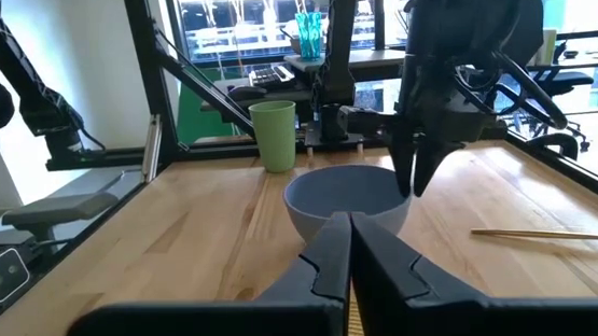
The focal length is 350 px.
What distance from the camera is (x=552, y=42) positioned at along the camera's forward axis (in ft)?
6.697

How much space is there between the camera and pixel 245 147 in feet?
2.599

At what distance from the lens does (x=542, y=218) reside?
431 millimetres

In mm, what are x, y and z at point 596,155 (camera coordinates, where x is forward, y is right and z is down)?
(2699, 2446, -102)

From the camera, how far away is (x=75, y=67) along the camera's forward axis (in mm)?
3239

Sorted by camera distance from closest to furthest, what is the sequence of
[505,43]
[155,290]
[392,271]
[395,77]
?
[392,271] < [505,43] < [155,290] < [395,77]

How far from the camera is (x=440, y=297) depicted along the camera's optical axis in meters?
0.057

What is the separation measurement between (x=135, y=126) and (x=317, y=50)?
272.9 centimetres

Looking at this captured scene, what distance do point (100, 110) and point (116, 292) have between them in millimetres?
3492

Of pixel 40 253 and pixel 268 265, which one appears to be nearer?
pixel 268 265

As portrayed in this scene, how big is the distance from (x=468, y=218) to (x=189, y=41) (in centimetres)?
349.7

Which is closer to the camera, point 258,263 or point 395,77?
point 258,263

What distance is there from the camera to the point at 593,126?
3.212 m

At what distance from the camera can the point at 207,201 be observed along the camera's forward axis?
1.906 feet

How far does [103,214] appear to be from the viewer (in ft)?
1.867

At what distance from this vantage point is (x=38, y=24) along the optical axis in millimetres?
2872

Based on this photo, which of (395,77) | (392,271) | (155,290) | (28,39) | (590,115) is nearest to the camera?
(392,271)

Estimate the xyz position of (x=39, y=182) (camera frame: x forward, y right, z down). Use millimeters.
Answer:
(2751, -1966, 110)

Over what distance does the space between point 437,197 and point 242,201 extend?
30.3 cm

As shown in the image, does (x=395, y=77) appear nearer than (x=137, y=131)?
Yes

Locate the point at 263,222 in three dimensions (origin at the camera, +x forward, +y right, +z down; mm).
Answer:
(497, -49, 77)

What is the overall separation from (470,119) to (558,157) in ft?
1.301

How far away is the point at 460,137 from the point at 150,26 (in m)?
0.642
